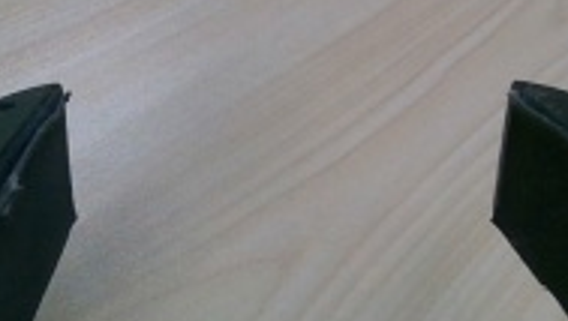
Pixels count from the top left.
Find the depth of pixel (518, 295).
About 7.1 inches.
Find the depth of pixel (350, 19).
About 7.6 inches.
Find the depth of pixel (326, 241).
About 6.4 inches.
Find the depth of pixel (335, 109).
About 7.0 inches.
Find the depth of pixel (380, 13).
About 7.8 inches.
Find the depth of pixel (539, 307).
About 7.1 inches.
